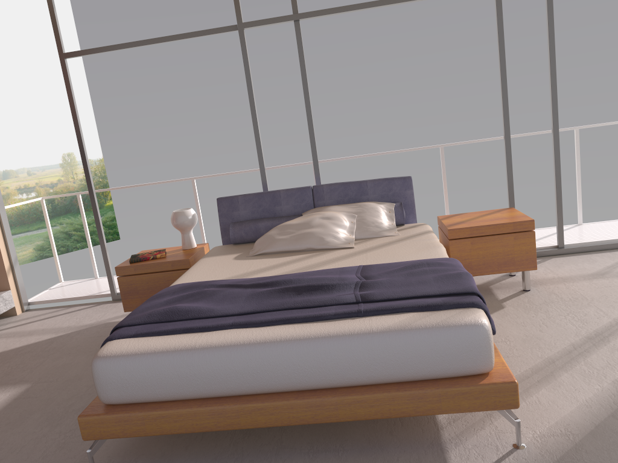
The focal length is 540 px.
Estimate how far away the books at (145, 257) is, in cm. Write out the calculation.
Edge pixels: (129, 259), (166, 252)
Physical span ≈ 31.4 cm
Apparent span = √((166 − 129)² + (259 − 252)²) = 38 px
Distance from the camera = focal length × physical span / apparent span = 540 × 31.4 / 38 = 446.2 cm
